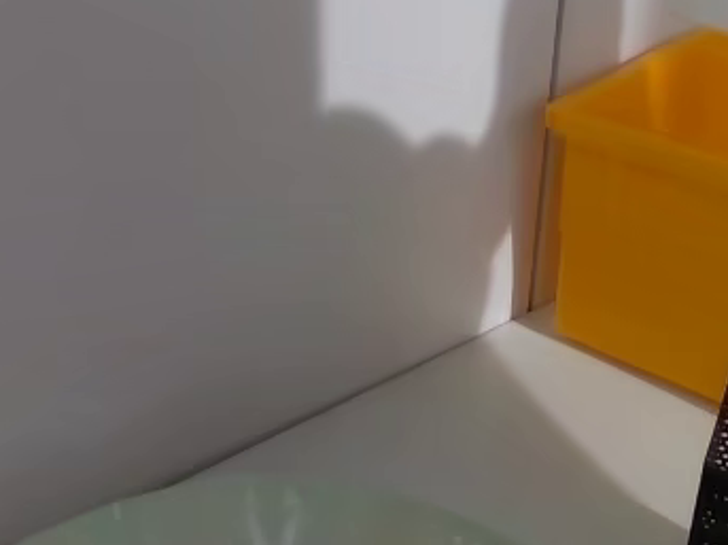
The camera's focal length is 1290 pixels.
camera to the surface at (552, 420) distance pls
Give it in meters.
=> Roughly 0.55 m from the viewpoint.
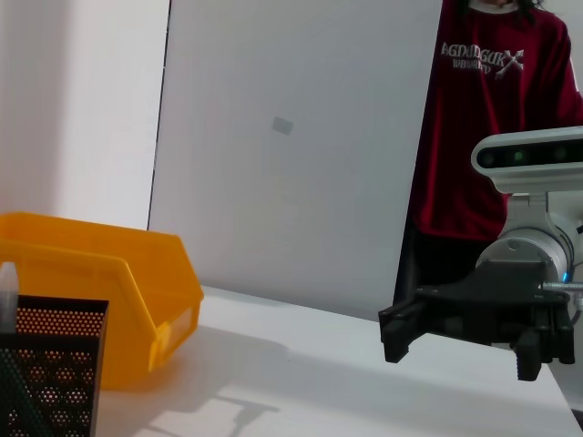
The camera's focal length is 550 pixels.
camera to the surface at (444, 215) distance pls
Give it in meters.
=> Roughly 0.86 m from the viewpoint.
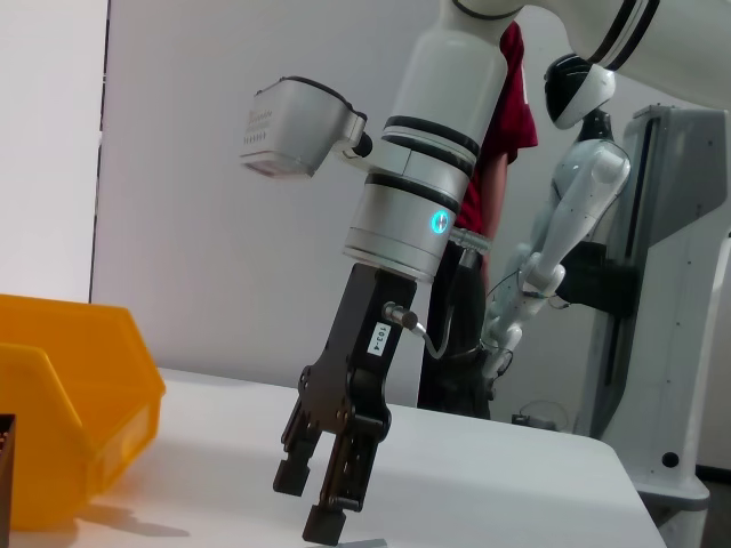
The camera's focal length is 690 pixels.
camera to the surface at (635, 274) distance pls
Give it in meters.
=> Roughly 1.94 m from the viewpoint.
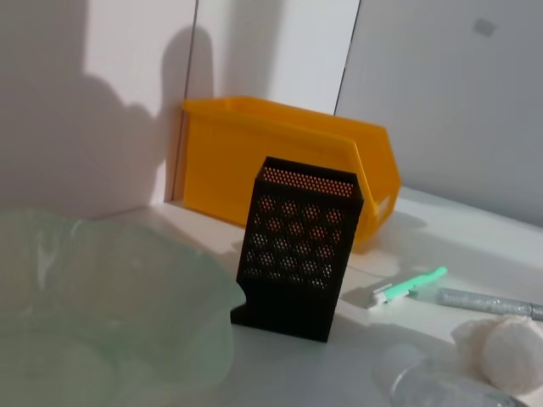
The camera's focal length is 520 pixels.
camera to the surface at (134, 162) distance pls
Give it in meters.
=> Roughly 0.52 m from the viewpoint.
